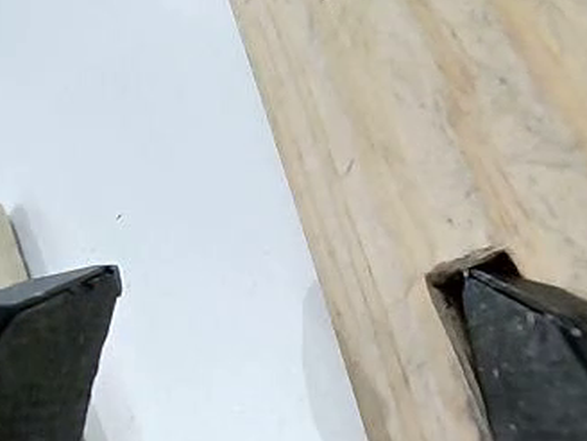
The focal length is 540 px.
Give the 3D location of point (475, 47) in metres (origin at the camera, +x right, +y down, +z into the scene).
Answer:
(0.035, -0.033, 0.107)

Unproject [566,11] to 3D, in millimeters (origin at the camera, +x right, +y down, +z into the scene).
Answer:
(50, -38, 102)

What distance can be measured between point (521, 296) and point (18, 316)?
69 millimetres

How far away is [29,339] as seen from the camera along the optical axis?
7.0 cm

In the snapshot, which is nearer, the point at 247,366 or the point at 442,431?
the point at 442,431

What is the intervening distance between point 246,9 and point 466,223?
81 millimetres

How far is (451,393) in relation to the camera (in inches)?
3.41

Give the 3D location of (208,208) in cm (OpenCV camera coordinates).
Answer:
(-2.5, -0.3, 16.0)

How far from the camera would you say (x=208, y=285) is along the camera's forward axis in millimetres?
150

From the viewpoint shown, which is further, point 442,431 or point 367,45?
point 367,45

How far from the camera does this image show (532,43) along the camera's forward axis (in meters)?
0.103

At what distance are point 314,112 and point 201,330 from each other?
0.066 meters

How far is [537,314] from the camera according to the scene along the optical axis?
0.071 m

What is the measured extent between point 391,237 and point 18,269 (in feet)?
0.450

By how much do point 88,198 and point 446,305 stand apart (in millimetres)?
136

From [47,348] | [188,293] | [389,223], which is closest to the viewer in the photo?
[47,348]

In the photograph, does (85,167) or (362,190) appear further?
(85,167)

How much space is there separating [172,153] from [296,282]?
0.066 m

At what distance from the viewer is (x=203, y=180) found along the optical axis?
6.48 inches

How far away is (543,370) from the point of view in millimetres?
69

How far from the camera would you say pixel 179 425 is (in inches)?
5.42

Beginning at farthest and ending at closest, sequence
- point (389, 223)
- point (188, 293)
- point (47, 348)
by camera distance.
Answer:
point (188, 293) → point (389, 223) → point (47, 348)

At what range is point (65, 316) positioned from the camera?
80mm
